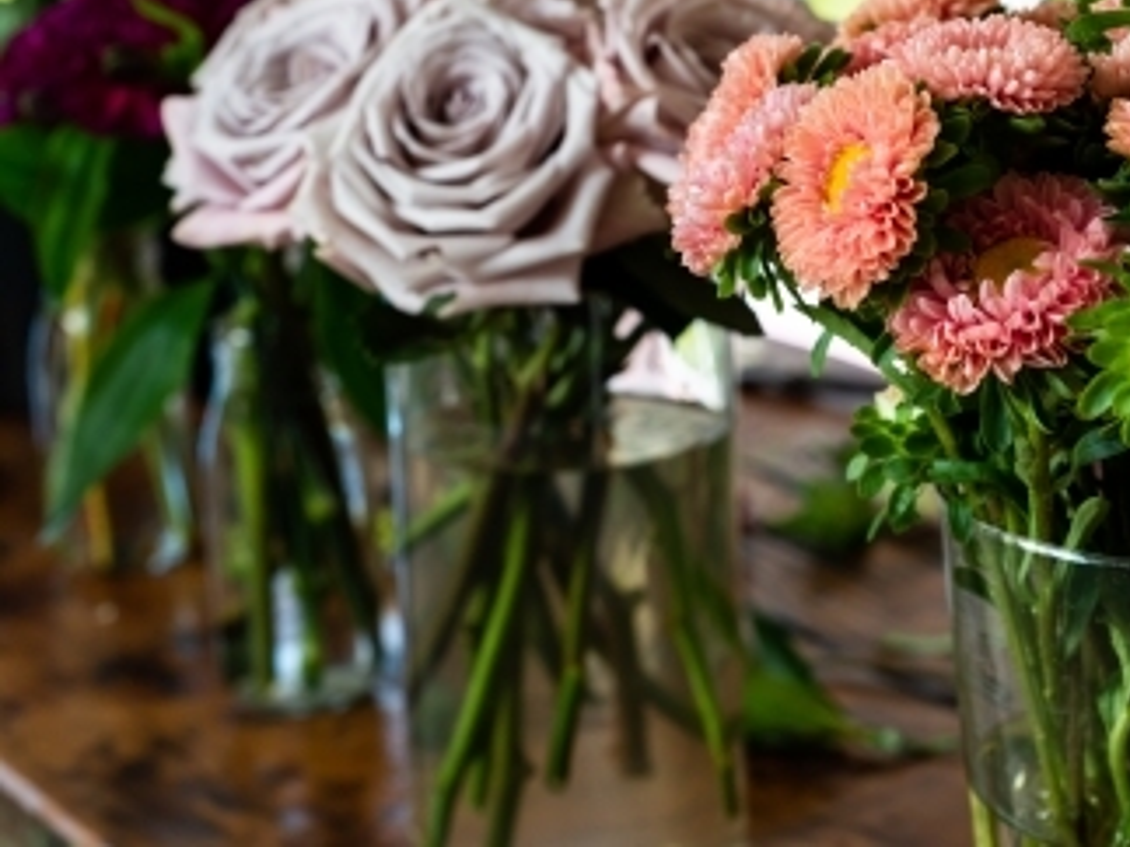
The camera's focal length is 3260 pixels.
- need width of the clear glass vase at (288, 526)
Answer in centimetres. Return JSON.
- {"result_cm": 5.7}
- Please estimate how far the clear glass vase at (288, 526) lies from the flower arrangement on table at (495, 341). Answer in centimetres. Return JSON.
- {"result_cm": 21.9}
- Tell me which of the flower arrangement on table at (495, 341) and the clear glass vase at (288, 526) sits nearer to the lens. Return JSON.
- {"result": "flower arrangement on table"}
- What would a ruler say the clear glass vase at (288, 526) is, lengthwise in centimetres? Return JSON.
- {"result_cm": 14.6}
